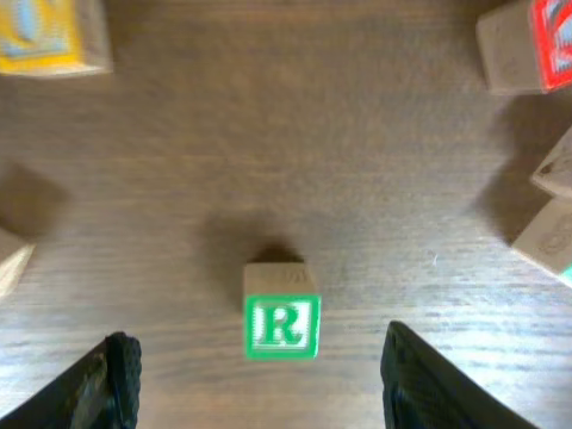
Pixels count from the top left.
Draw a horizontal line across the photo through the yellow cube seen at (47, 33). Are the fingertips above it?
no
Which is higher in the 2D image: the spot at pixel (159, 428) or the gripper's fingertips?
the gripper's fingertips
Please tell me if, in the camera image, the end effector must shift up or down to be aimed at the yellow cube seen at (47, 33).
up
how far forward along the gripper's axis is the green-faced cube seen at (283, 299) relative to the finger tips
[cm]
5.4
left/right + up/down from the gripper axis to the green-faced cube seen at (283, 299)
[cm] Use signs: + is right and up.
(+1.5, -2.6)
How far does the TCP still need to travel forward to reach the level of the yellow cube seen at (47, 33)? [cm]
6.9
